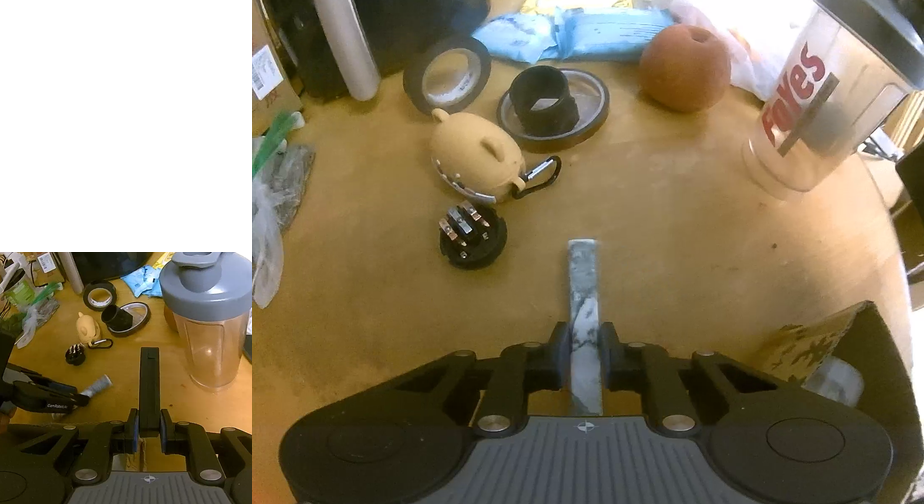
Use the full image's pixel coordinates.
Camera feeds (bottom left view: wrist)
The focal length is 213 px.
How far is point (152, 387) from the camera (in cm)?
13.8
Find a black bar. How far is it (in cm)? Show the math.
Position in the image: (149, 382)
Edge pixels: (139, 392), (160, 392)
Apparent span = 160 − 139 = 21 px
Physical span ≈ 1.4 cm
Depth = focal length × physical span / apparent span = 213 × 1.4 / 21 = 14.2 cm
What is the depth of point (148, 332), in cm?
39.3
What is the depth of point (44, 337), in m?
0.48
